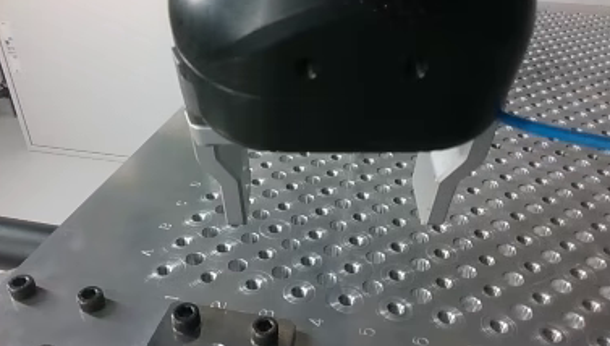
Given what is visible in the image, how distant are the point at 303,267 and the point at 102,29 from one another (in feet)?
4.412

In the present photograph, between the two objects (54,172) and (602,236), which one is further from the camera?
(54,172)

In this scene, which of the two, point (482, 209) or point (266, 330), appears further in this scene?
point (482, 209)

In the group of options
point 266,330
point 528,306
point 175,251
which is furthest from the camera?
point 175,251

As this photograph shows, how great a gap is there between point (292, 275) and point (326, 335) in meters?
0.035

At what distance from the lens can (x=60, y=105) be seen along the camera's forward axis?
1.523 metres

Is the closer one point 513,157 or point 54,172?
point 513,157

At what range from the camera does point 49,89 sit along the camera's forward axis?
150.1 centimetres

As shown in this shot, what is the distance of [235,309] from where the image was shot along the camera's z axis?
196mm

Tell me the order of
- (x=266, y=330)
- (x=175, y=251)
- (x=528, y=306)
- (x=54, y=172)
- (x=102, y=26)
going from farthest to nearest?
(x=54, y=172) → (x=102, y=26) → (x=175, y=251) → (x=528, y=306) → (x=266, y=330)

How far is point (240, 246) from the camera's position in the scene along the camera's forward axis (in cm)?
22.8

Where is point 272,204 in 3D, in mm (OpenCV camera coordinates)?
(-17, 17, 259)

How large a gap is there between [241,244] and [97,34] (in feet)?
4.375

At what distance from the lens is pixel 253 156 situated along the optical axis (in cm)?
30.4

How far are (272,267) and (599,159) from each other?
23.0cm

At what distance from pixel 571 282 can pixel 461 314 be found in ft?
0.190

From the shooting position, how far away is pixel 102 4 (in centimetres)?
132.2

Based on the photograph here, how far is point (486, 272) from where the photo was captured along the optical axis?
220 mm

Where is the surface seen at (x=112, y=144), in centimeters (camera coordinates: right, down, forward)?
(-61.3, -9.0, 156.3)

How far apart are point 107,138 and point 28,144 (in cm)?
30.2

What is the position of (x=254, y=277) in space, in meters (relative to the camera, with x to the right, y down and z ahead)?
(-0.022, 0.045, 0.212)

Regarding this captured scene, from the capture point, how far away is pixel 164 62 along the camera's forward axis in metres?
1.384

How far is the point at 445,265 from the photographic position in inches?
8.78
